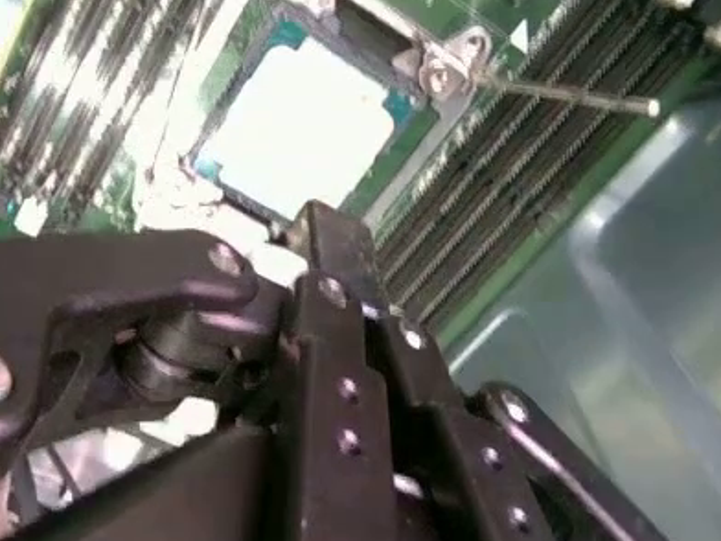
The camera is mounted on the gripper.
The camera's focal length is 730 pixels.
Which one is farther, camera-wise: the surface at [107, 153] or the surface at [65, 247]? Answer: Farther: the surface at [107, 153]
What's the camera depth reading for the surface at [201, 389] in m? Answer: Estimated at 0.113 metres.
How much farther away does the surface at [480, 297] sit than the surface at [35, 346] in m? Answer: About 0.181 metres.
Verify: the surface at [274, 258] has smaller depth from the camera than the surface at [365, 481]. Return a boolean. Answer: false
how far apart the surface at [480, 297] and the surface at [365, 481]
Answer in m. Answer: roughly 0.182 metres
